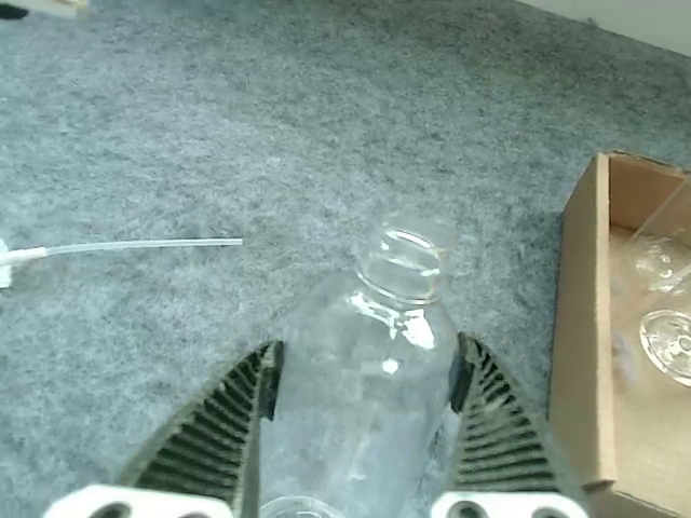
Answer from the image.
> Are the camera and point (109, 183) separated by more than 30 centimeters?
No
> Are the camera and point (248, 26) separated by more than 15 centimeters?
Yes
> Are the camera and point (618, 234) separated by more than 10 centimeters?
Yes
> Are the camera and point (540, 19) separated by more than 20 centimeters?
Yes
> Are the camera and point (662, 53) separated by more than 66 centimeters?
No
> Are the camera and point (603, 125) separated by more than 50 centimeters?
No
